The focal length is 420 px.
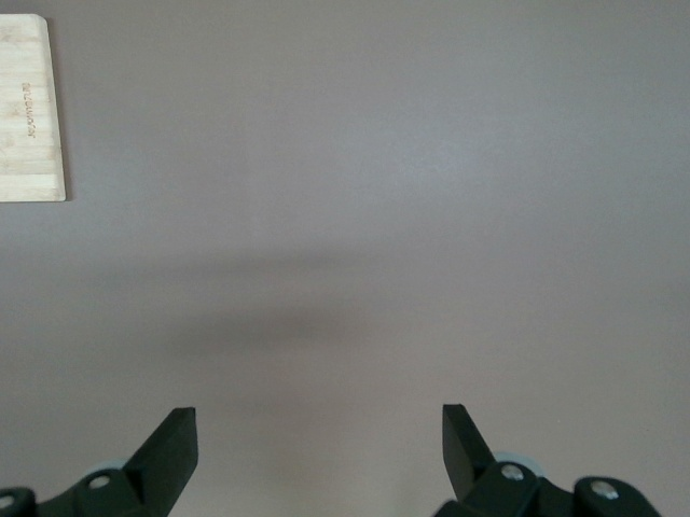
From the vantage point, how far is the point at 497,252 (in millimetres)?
576

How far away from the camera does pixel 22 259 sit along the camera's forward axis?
59.5 cm

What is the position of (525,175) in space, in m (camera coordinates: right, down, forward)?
(0.240, -0.115, 0.560)

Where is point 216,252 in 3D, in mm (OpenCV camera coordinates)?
(-185, -11, 587)

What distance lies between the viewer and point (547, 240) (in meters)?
0.572

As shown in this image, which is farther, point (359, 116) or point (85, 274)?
point (85, 274)

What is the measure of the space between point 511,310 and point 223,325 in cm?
41.1

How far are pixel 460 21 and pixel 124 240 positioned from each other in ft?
1.785

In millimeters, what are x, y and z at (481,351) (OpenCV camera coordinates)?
(192, 131, 597)

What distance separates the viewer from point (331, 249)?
1.908 feet

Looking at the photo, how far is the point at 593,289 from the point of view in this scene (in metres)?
0.579

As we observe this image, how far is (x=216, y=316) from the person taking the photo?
1.967ft

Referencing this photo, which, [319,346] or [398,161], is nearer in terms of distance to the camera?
[398,161]

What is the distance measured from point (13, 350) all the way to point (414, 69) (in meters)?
0.704

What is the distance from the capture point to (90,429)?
0.630 m

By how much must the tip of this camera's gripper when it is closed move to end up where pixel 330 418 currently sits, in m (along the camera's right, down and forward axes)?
(-0.015, 0.175, 0.453)

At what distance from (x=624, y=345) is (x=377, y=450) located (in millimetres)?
388

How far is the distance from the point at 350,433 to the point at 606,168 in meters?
0.517

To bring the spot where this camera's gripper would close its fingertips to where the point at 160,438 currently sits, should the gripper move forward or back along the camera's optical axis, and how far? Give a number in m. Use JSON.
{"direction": "back", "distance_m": 0.041}

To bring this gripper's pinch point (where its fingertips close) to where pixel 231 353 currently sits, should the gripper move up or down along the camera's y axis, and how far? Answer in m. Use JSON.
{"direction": "down", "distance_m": 0.077}

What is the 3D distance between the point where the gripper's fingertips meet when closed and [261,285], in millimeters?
443

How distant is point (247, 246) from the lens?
1.916ft

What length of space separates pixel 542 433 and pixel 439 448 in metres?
0.154

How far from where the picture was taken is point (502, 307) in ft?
1.925
